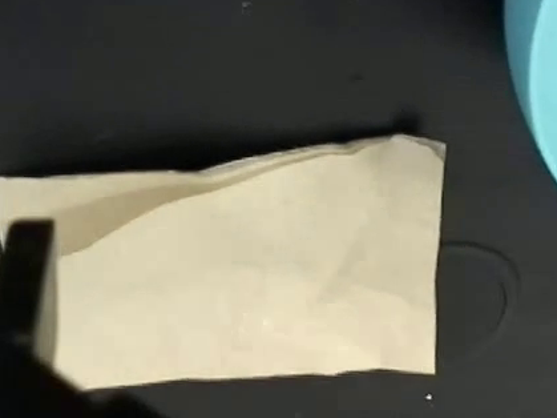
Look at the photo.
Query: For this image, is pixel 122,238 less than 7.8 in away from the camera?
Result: nope
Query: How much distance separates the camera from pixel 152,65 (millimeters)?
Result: approximately 318 mm
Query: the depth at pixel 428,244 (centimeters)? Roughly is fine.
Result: approximately 38 cm
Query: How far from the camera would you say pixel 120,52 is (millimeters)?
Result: approximately 312 mm
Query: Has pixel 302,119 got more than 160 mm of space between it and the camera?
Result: yep
